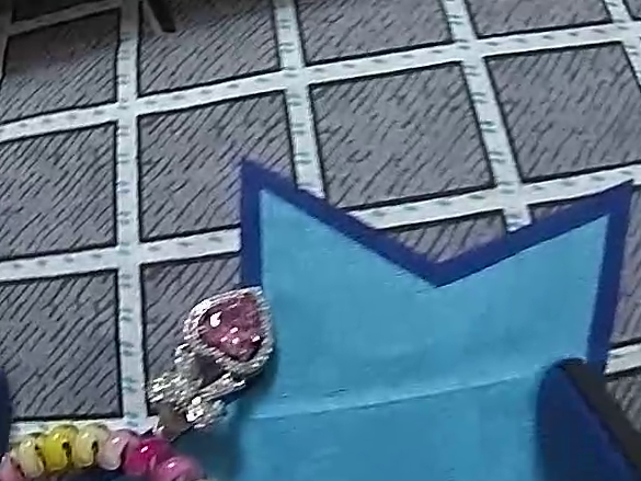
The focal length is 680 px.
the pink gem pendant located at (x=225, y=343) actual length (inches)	1.3
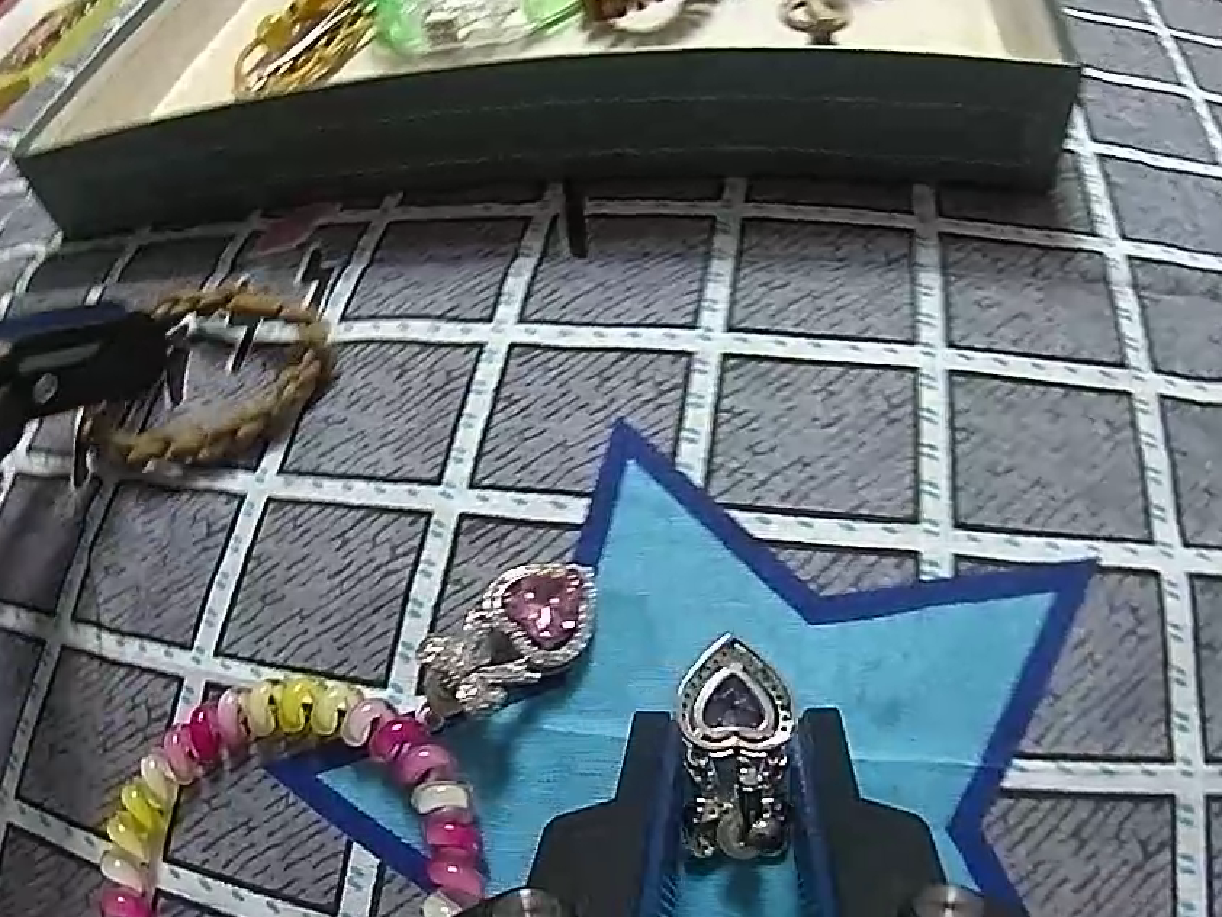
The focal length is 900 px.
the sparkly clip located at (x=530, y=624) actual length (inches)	1.3
